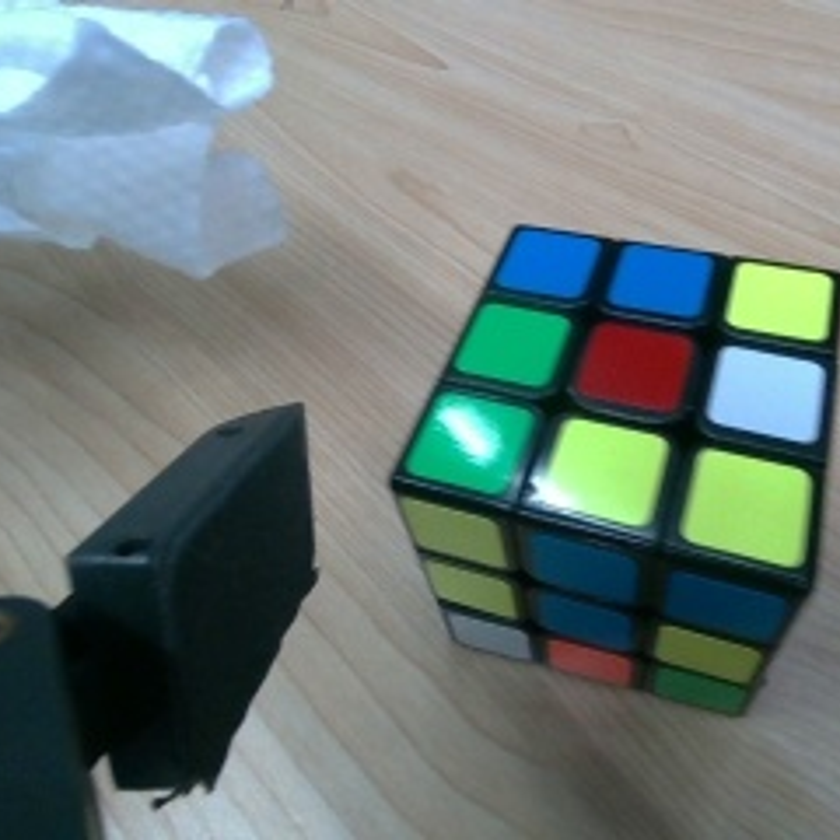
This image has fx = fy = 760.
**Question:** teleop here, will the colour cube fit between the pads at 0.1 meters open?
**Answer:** Yep

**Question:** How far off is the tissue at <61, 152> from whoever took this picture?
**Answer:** 0.12 meters

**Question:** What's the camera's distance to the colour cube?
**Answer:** 0.10 meters

